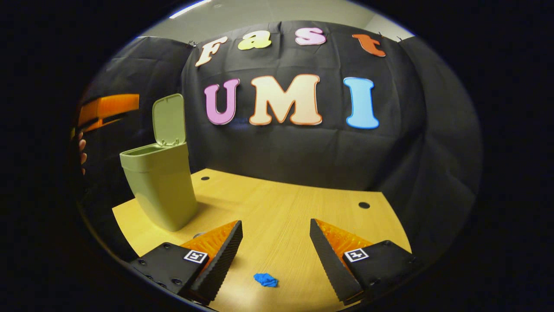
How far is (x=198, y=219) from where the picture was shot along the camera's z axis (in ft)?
1.274

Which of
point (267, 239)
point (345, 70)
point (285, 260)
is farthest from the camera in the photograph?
point (345, 70)

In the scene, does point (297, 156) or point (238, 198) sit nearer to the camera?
point (238, 198)

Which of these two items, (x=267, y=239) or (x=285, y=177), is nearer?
(x=267, y=239)

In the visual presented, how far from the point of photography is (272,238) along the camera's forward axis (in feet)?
1.140

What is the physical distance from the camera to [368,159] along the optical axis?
58.3 cm

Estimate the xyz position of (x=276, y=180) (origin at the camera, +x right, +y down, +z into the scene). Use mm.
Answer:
(-4, 132, 762)

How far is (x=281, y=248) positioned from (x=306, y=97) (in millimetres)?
703

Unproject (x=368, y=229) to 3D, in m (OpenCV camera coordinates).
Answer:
(0.320, 0.278, 0.342)

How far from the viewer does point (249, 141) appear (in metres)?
0.743

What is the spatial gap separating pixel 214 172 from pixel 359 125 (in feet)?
2.942

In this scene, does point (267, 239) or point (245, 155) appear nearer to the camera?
point (267, 239)

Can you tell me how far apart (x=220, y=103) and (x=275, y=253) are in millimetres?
873

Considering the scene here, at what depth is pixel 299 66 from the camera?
567 mm

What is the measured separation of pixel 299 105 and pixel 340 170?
421mm

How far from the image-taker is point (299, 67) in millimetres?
569

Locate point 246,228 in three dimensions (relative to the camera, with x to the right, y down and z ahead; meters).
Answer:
(-0.099, 0.252, 0.386)

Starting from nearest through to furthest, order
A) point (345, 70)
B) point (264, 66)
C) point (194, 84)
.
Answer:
point (345, 70) → point (264, 66) → point (194, 84)

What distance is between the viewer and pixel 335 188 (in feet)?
2.214

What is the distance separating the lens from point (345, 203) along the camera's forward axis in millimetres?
526

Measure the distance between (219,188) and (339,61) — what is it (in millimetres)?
986

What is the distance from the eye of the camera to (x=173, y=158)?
31.9 centimetres

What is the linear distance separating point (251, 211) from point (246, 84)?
731 mm
